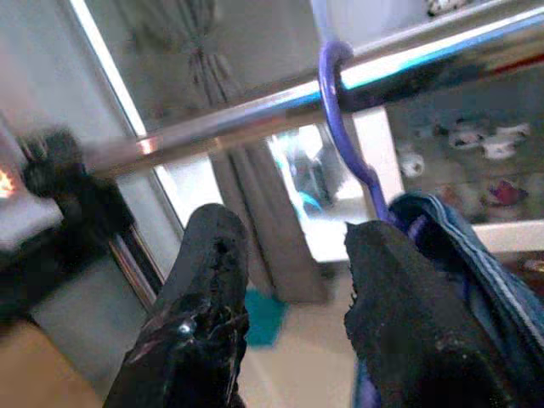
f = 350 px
(1) Which is nearer to the camera, would you say: pixel (209, 226) or pixel (417, 82)?
Solution: Of pixel (209, 226) and pixel (417, 82), the camera is closer to pixel (209, 226).
(2) Depth of pixel (277, 195) minus depth of pixel (206, 320), in inches?
Solution: The depth gap between pixel (206, 320) and the farther pixel (277, 195) is 39.3 in.
(3) Between pixel (491, 295) and pixel (340, 148), which is further from where the shot was taken?
Solution: Comparing pixel (491, 295) and pixel (340, 148), the more distant object is pixel (340, 148).
(4) dist pixel (206, 320) to pixel (277, 195), in inches?
Solution: The direct distance between pixel (206, 320) and pixel (277, 195) works out to 39.4 in.
